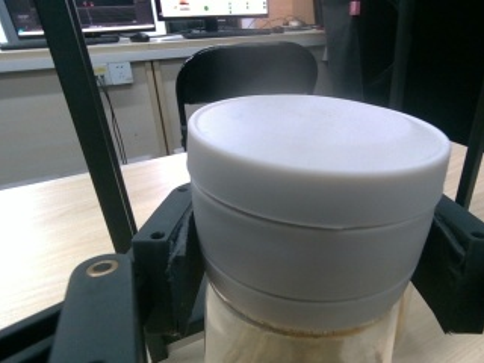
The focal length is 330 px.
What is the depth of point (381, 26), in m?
1.509
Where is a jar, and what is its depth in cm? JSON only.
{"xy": [316, 226], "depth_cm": 5.6}
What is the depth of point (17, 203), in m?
0.446
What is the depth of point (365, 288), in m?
0.066
